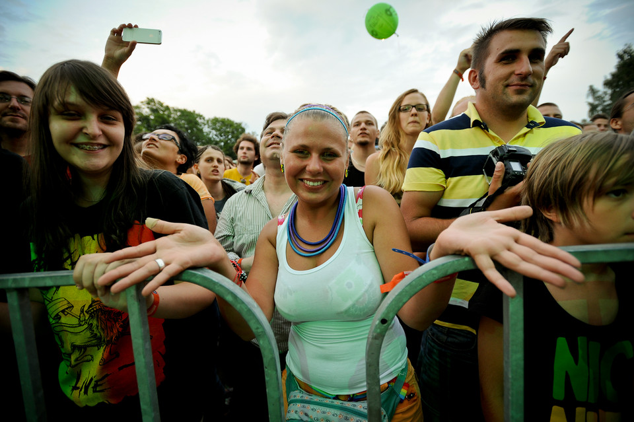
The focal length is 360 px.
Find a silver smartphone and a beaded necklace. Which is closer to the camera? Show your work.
Silver smartphone: at (142, 35), depth ≈ 121.2 cm
Beaded necklace: at (323, 241), depth ≈ 79.7 cm
Depths: 79.7 < 121.2
Closer: beaded necklace
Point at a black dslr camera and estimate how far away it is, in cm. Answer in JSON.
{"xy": [510, 164], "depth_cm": 81.0}
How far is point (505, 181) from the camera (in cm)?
81.6
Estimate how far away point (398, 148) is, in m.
1.72
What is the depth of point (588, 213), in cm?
62.4
